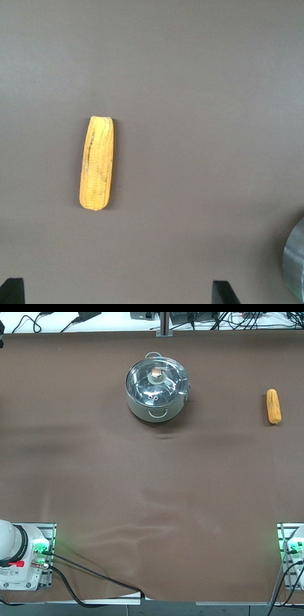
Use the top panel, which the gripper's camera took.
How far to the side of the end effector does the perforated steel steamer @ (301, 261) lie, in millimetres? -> Close to 269 millimetres right.
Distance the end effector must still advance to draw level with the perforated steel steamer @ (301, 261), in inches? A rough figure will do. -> Close to 13 inches.
